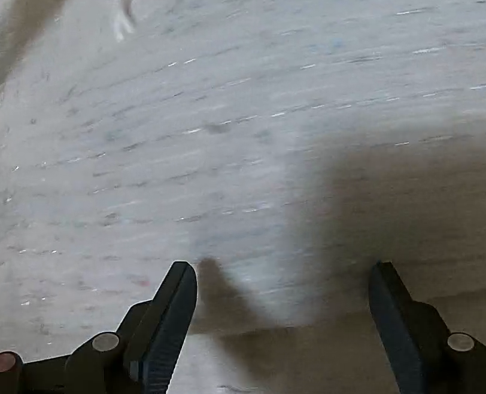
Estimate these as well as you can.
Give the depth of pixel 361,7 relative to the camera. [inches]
It's 4.0 inches away.

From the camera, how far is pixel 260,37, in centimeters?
It's about 11.6 centimeters away.

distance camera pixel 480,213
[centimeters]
About 9.0 centimeters.

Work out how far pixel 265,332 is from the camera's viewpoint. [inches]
Close to 4.6 inches.

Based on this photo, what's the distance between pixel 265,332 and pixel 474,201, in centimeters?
About 7.7 centimeters apart.

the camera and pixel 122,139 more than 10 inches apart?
No.

